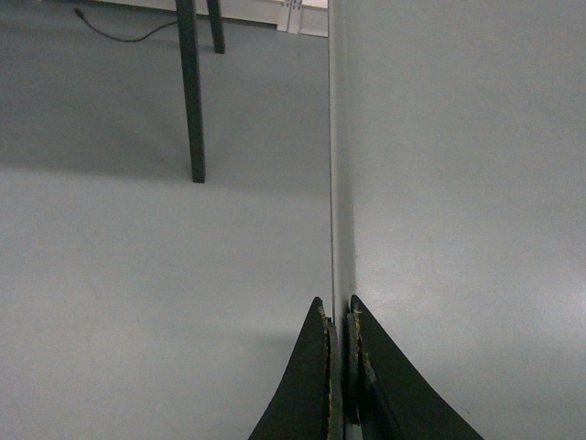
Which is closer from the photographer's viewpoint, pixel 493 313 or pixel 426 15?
pixel 493 313

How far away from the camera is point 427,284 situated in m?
0.107

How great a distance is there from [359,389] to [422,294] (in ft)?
0.120

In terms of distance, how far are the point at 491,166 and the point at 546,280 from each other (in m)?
0.043

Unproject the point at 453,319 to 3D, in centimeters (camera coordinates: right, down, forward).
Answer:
(4.4, 2.7, 10.7)

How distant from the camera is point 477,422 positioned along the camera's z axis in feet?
0.277

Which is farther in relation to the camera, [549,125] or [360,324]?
[549,125]

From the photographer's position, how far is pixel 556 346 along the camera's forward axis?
0.366 ft

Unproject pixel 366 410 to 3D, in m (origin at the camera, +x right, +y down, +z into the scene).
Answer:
(0.014, 0.039, 0.079)

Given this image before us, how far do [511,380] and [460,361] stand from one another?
0.051 ft

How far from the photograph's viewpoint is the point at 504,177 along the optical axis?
0.132m

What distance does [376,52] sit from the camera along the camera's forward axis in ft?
0.482

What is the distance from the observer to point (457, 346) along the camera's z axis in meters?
0.105

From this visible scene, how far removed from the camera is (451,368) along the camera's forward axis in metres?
0.104

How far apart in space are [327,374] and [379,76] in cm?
11.5

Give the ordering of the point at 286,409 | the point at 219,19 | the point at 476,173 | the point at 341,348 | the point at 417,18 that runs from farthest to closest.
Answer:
the point at 219,19 > the point at 417,18 > the point at 476,173 > the point at 341,348 > the point at 286,409

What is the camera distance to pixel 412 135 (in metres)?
0.131
